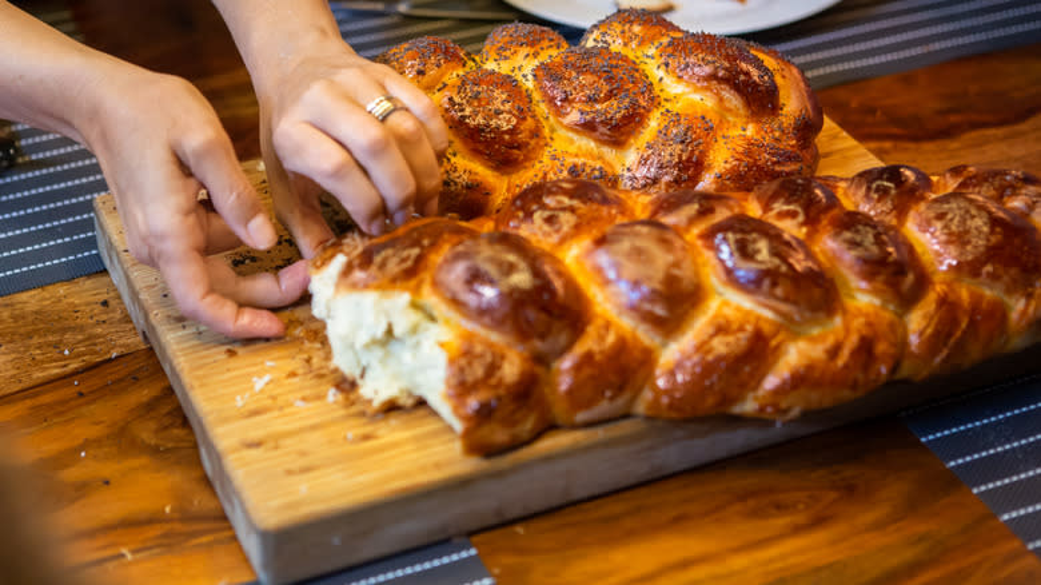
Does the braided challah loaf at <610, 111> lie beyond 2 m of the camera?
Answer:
No.
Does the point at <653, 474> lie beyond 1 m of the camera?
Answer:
No.
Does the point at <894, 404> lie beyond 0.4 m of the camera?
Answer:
Yes.
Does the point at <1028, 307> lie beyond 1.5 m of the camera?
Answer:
No.
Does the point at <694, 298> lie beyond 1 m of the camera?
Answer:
No.
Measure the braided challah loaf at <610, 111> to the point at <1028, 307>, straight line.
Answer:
My estimate is 25.1 cm.
